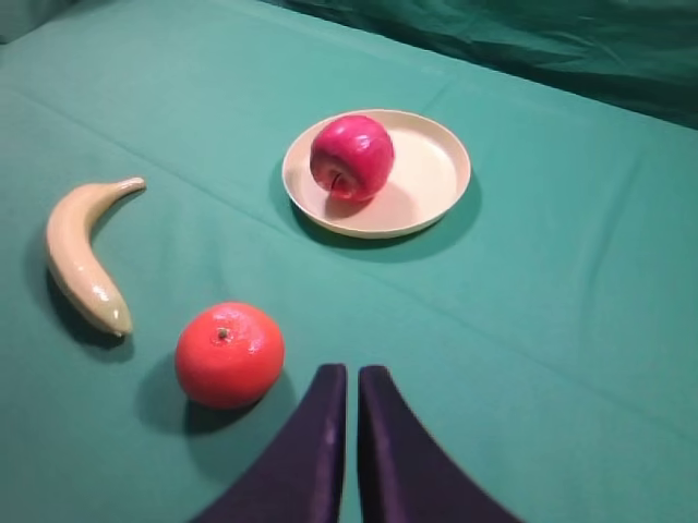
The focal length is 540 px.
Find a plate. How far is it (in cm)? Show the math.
Location: (430, 174)
Opposite edges: (283, 173), (470, 173)
Apparent size = 470 - 283 = 187 px
Real size ~ 18.5 cm
Depth = focal length * real size / apparent size = 540 * 18.5 / 187 = 53.4 cm
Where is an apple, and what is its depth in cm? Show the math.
Location: (352, 151)
Opposite edges: (352, 116), (352, 201)
Apparent size = 201 - 116 = 85 px
Real size ~ 7.7 cm
Depth = focal length * real size / apparent size = 540 * 7.7 / 85 = 48.9 cm
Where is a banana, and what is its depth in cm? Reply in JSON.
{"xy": [76, 269], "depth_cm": 44.5}
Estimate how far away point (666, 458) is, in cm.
35.9
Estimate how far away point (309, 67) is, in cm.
70.3
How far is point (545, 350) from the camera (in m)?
0.41
